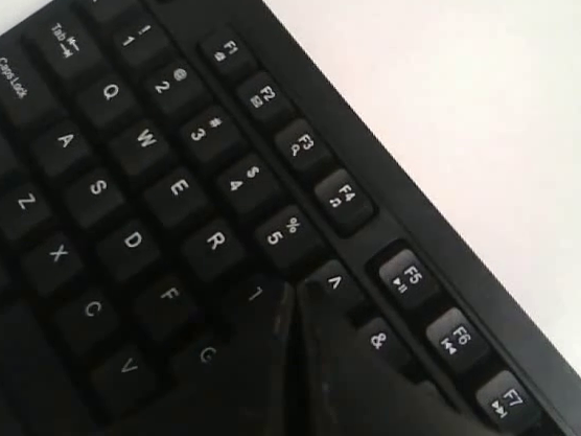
How far away from the viewer does point column 159, row 256 sit?
Options: 277 millimeters | 75 millimeters | 144 millimeters | 530 millimeters
144 millimeters
Which one is deeper in the image, point column 29, row 372 or point column 26, row 3?
Options: point column 26, row 3 | point column 29, row 372
point column 26, row 3
What's the range from the camera to point column 71, row 151?
Options: 152 millimeters | 108 millimeters | 54 millimeters | 76 millimeters
152 millimeters
What's the range from the camera to point column 294, row 272?
Options: 141 millimeters | 307 millimeters | 65 millimeters | 665 millimeters
141 millimeters
300 millimeters — is point column 565, row 222 closer than that to the camera?
Options: Yes | No
Yes
distance from camera to point column 55, row 69?
Options: 338 millimeters | 157 millimeters
157 millimeters
How far would I have to move to get from point column 294, row 272 to point column 71, row 151 in a straight line?
Options: 42 millimeters | 24 millimeters | 75 millimeters | 14 millimeters
75 millimeters
If you stretched a string from point column 159, row 256 straight to point column 29, row 372, how long would it be?
Options: 94 millimeters | 11 millimeters | 22 millimeters | 46 millimeters
46 millimeters
